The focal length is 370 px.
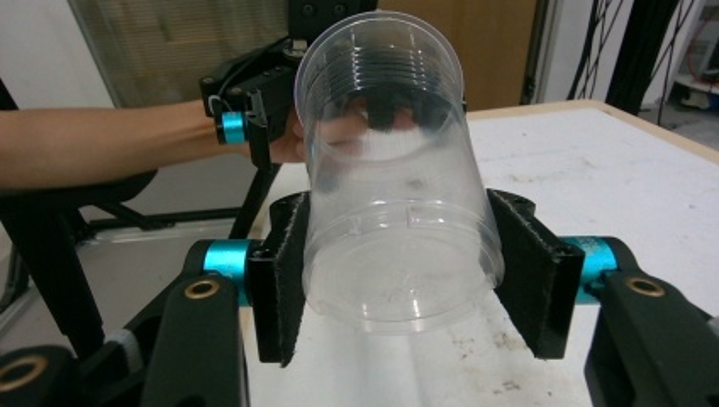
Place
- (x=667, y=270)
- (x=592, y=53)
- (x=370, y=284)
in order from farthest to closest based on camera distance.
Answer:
(x=592, y=53) → (x=667, y=270) → (x=370, y=284)

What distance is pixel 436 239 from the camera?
0.269 feet

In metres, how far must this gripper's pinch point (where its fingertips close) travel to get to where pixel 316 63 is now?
0.072

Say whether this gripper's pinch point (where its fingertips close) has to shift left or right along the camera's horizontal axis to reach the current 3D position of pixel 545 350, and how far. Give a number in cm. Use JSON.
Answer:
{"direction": "right", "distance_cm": 3.4}

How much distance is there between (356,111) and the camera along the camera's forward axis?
0.103 meters

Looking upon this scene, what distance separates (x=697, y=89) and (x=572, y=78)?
3.204 ft

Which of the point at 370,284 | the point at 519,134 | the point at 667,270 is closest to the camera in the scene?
the point at 370,284

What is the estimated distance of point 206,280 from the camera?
0.071 m

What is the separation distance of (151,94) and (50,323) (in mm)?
1775

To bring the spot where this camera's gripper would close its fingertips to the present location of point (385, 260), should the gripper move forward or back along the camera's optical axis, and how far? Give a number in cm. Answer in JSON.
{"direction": "back", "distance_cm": 2.6}

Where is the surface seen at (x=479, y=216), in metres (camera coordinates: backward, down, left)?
(-0.086, 0.003, -0.028)

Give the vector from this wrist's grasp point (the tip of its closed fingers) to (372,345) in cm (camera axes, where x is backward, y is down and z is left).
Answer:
(-13.5, 8.6, -0.1)

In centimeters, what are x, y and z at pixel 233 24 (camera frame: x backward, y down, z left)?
(-222.8, -109.5, 76.0)

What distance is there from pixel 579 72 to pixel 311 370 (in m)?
1.297

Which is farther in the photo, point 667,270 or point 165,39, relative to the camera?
point 165,39

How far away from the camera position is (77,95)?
2.421 meters

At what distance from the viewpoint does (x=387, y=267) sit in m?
0.088

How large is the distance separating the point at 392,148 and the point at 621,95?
1.514 m

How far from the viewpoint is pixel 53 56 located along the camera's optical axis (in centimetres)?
229.4

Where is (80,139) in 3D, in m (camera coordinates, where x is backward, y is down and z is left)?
(-0.350, -0.062, 0.266)

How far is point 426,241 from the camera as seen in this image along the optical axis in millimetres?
82

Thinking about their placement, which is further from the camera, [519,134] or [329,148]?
[519,134]

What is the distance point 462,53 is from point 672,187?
165.9cm

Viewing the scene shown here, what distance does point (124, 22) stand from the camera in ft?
7.152

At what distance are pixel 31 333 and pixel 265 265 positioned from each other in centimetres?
138.2

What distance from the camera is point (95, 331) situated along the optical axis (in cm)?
53.3

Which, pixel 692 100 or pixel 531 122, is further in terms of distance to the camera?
pixel 692 100
